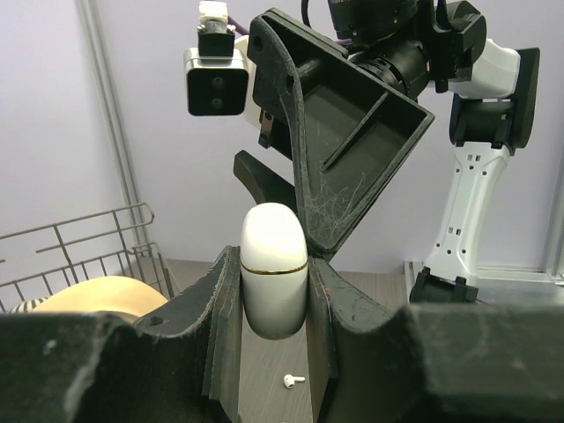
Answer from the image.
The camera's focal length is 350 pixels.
Report the depth value at the surface at (310, 289). Give it in inches. About 4.2 in.
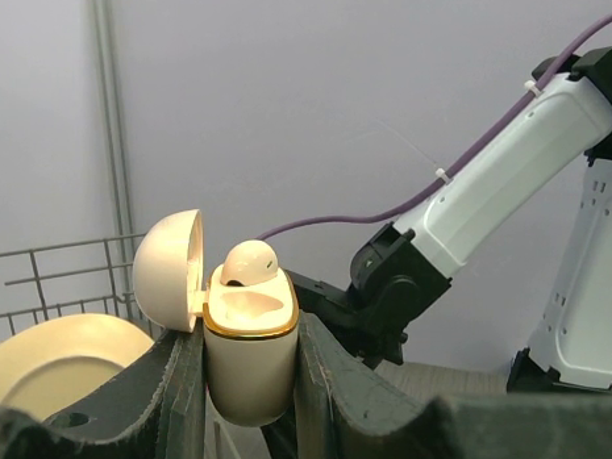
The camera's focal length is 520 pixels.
Report the depth value at the surface at (345, 224). Give it in inches. About 33.7 in.
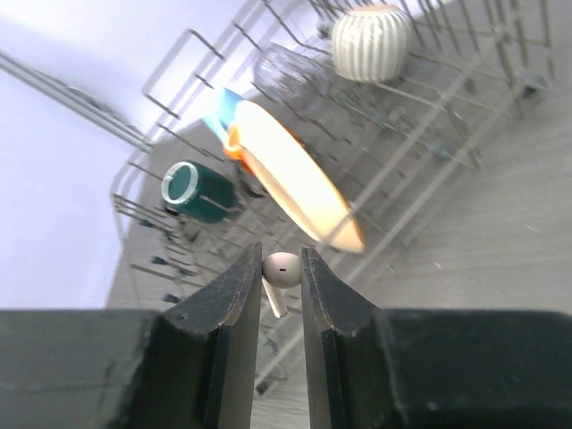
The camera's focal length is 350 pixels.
Report the depth value at the surface at (339, 306). Give it in inches. About 3.3 in.
